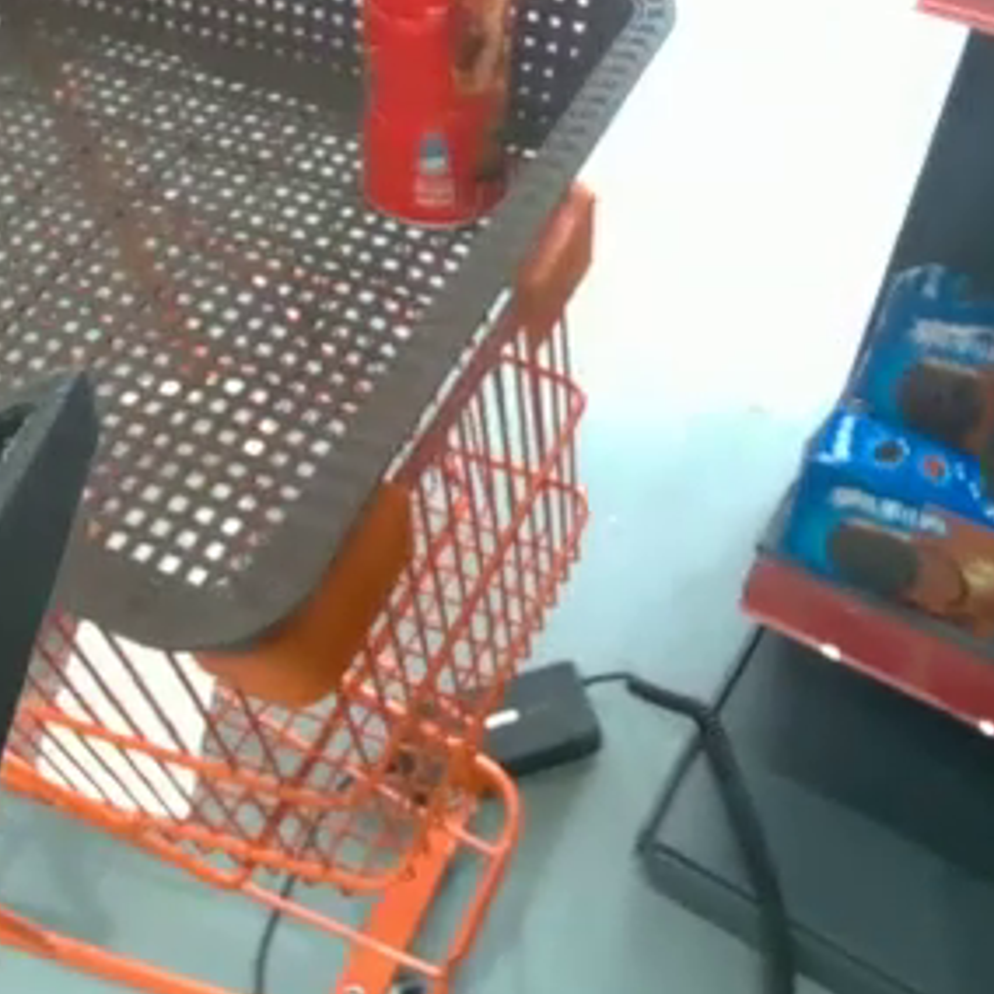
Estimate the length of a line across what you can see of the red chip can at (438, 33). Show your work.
Physical size ≈ 5.4 cm
Edge pixels: (362, 33), (509, 33)
Apparent size = 509 - 362 = 147 px
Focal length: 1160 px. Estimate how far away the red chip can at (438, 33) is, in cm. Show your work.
Distance = focal length × physical size / apparent size = 1160 × 5.4 / 147 = 42.6 cm
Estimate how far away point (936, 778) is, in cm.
97.9
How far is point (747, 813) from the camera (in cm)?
94.3
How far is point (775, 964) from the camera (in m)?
0.919
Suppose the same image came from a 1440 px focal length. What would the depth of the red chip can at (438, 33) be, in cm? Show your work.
Distance = focal length × physical size / apparent size = 1440 × 5.4 / 147 = 52.9 cm
